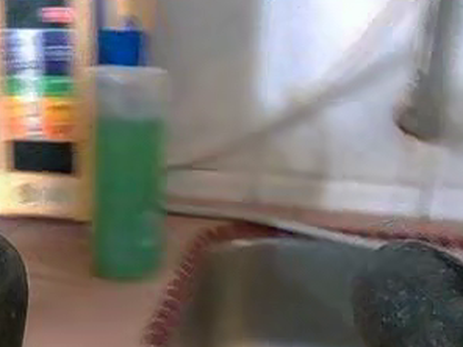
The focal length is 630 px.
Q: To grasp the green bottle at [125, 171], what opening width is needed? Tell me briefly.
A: Looks like 5.2 cm.
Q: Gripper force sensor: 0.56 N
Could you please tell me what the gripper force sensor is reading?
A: The gripper force sensor is reading 0.56 N.
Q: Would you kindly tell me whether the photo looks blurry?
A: Yes, it does.
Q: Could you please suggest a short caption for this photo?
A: Green bottle beside a grey basin
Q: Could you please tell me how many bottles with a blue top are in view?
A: There is one bottle with a blue top.
